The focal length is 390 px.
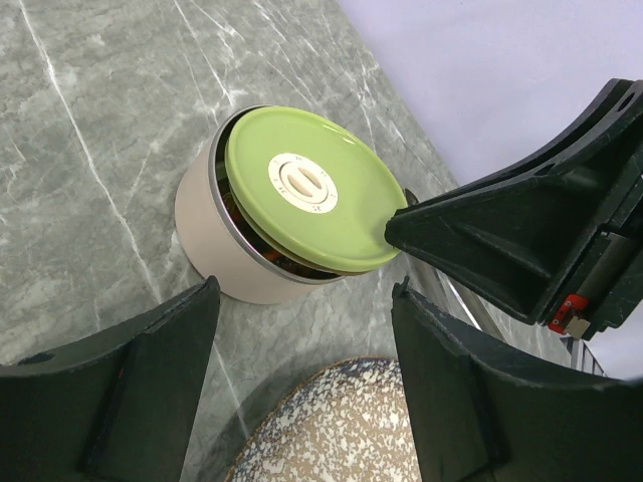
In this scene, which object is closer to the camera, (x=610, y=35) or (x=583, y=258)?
(x=583, y=258)

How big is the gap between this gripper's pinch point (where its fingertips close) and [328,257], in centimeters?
4.3

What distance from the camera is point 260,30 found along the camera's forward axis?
365 millimetres

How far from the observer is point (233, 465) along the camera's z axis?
0.195m

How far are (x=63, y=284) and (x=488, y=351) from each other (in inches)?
7.83

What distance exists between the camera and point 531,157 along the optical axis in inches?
7.19

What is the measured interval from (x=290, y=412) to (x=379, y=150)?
28.8 centimetres

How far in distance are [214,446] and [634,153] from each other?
0.233 meters

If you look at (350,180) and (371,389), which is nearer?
(350,180)

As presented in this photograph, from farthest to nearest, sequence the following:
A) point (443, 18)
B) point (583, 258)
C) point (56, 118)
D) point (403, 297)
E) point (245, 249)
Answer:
point (443, 18) > point (56, 118) > point (245, 249) > point (583, 258) > point (403, 297)

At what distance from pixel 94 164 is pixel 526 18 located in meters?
0.465

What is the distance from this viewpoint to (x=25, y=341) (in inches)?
7.01

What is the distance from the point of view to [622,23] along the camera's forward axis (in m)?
0.397

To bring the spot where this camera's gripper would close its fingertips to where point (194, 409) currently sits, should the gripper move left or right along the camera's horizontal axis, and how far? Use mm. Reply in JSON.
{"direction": "left", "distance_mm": 34}

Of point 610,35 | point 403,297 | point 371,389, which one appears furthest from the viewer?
point 610,35

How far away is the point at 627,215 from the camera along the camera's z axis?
14.1 centimetres

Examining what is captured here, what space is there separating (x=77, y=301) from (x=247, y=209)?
0.327 feet

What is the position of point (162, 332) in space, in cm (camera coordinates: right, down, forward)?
(-4.0, 2.2, 9.8)

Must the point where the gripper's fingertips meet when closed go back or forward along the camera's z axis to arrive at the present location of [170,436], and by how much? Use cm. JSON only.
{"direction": "back", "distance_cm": 4.5}

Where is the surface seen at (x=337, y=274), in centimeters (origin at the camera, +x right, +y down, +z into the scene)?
(0.9, 1.7, 22.1)

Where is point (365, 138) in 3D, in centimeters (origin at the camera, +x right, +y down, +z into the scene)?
(4.7, -11.1, 41.2)

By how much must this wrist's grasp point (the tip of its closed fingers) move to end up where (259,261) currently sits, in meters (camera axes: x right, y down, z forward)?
(-0.024, -0.009, 0.049)

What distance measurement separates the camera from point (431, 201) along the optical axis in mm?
203

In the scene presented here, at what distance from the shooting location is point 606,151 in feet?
0.471

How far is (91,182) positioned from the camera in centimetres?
22.1

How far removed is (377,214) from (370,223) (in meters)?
0.010

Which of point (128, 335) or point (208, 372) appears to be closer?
point (128, 335)
